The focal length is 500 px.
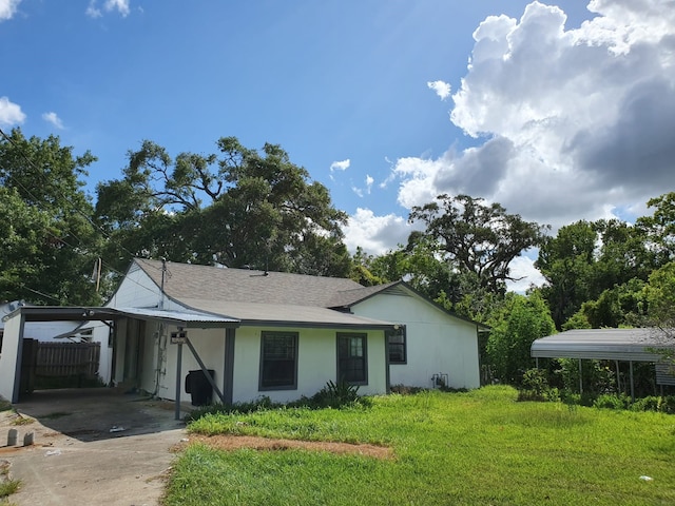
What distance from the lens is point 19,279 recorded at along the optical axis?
1081 inches

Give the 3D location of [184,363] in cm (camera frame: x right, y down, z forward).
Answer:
(-410, 295, 1337)

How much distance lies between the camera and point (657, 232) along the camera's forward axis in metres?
16.4

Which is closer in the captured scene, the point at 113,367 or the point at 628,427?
the point at 628,427

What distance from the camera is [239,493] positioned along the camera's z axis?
5418 mm

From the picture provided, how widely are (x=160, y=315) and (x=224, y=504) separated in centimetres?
711

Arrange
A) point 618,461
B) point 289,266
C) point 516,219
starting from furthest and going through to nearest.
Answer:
point 516,219, point 289,266, point 618,461

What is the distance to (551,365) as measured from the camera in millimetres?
17297

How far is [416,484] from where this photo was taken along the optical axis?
19.0 feet

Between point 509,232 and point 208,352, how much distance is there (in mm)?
34584

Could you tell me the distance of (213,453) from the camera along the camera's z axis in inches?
282

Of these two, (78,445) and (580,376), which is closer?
(78,445)

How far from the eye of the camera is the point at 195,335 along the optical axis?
13.4 metres

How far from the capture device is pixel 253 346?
1228 centimetres

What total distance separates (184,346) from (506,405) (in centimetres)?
878

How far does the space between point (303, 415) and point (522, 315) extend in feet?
35.0

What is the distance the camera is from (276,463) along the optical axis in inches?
265

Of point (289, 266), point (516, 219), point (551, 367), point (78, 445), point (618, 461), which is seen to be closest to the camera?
point (618, 461)

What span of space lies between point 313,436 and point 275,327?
4350 millimetres

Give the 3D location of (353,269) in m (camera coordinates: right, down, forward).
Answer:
(1.19, 1.19, 36.38)

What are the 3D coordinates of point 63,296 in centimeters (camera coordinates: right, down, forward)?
(-1666, 266, 3042)

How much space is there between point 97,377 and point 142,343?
4.71 m

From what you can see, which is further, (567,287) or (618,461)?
(567,287)
